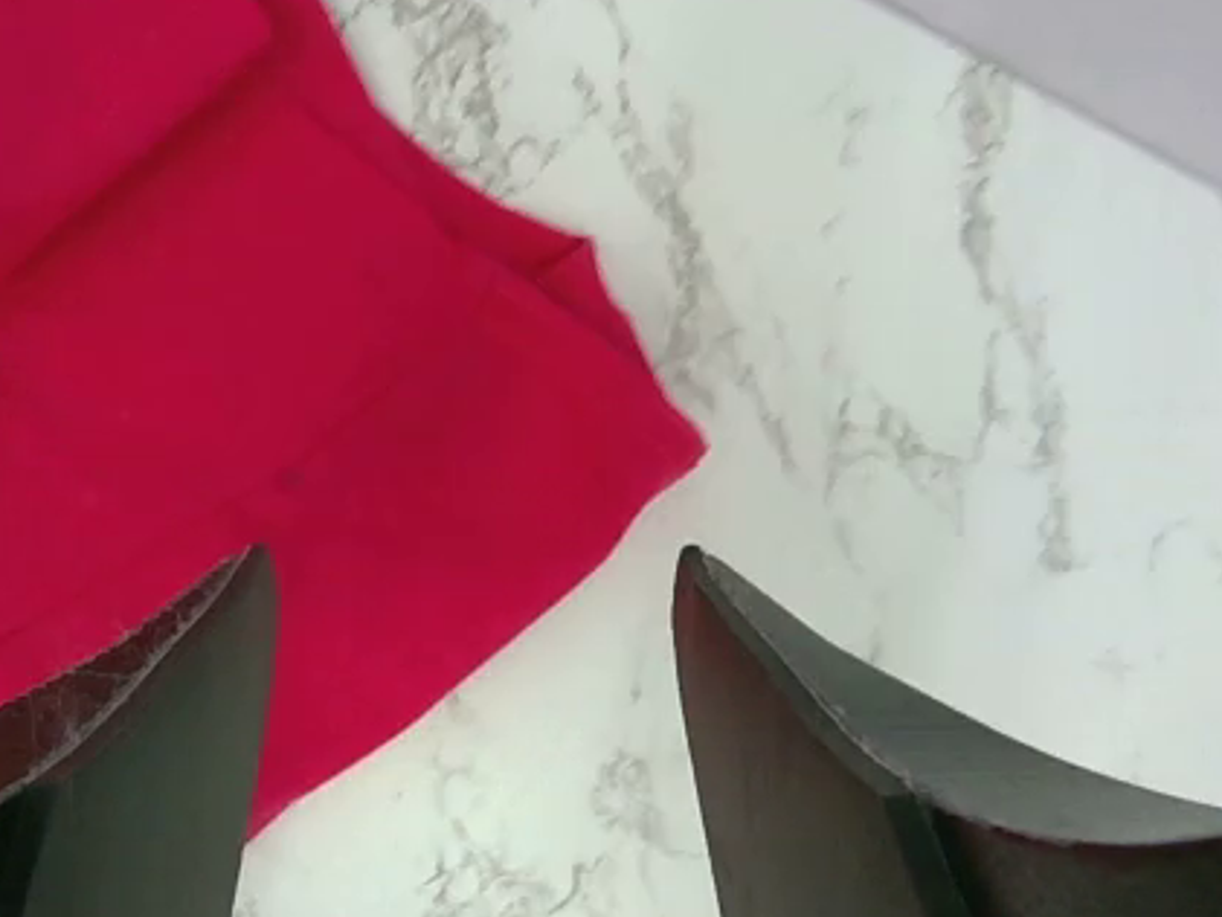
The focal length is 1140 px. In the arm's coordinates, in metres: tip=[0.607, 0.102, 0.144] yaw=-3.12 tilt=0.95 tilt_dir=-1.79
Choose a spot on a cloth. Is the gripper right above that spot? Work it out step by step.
Cloth: pixel (15, 277)
Going straight down, the gripper lands at: (312, 540)
Offset right in the picture ≈ -0.063 m
Offset up in the picture ≈ 0.056 m
Picture right, in the arm's axes = (cos(yaw), sin(yaw)) = (cos(-3.12), sin(-3.12)) = (-1.000, -0.022)
Picture up, in the arm's axes = (-sin(yaw), cos(yaw)) = (0.022, -1.000)
Move = offset right × picture right + offset up × picture up = -0.063 × (-1.000, -0.022) + 0.056 × (0.022, -1.000) = (0.064, -0.055) m
Target = tip + move = (0.607, 0.102) + (0.064, -0.055) = (0.671, 0.047) m
Length of the move = √(0.064² + (-0.055)²) = 0.084 m
Lined up (within 0.02 m)? 0.084 ≥ 0.02, so no
